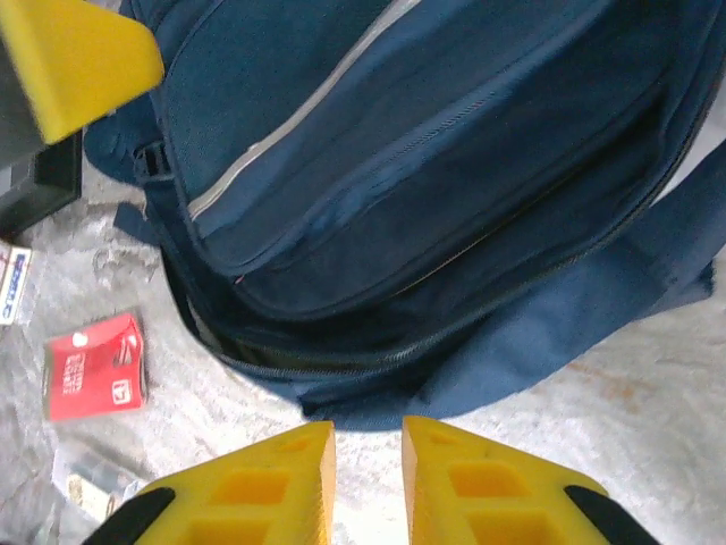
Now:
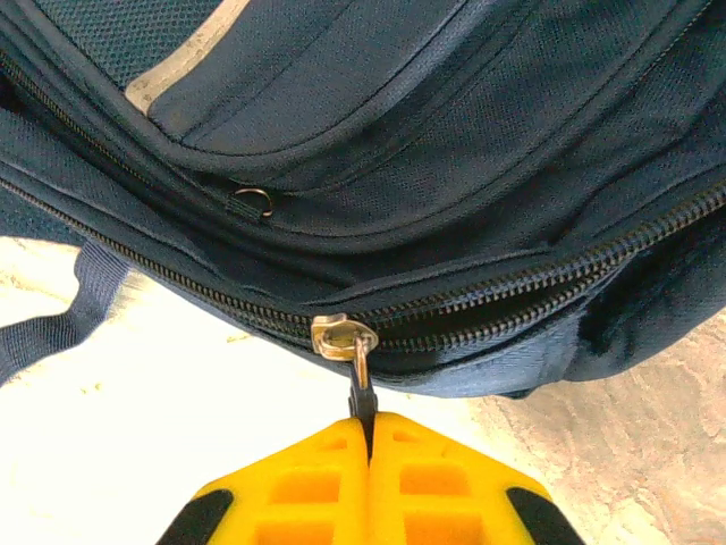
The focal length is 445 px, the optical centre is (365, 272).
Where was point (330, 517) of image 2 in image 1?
on the gripper
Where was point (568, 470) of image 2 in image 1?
[691, 505]
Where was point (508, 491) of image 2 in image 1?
on the gripper
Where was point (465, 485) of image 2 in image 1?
on the gripper
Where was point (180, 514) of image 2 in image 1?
on the gripper
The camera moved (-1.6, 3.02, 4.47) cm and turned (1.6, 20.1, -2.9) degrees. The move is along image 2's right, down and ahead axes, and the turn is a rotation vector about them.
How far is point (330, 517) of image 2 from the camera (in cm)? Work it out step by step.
Match in image 1: it moves with the camera, so can't triangulate
Estimated depth ≈ 5.8 cm
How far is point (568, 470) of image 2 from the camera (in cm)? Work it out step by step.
Match in image 1: (691, 505)
Lens distortion: small
With the camera's turn undone = (691, 505) rotated by (-1.6, -20.1, 2.9) degrees = (486, 493)
Shift in x = 486 - 568 = -82 px
Pixels from centre = 486 - 365 = 121 px
Depth = (focal length * move right - pixels from centre * move ahead) / shift = (445 * (-1.6) - 121 * 4.47) / (-82) = (-712 - 540.87) / (-82) = -1252.87 / (-82) = 15.3 cm
